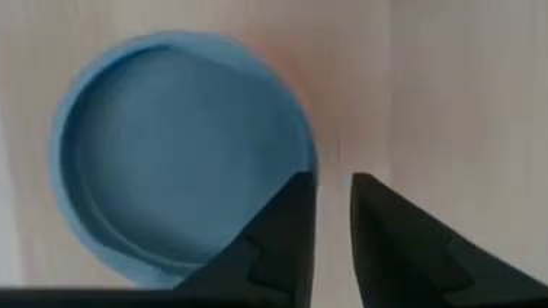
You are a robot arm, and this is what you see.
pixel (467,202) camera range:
16.2 cm.
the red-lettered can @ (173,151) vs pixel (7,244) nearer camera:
The red-lettered can @ (173,151).
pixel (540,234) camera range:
16.2 cm.
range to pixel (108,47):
16.3 cm.
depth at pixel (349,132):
16.1 cm.
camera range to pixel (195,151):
12.3 cm.
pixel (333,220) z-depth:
16.9 cm.
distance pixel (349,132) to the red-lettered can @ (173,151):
6.5 cm.
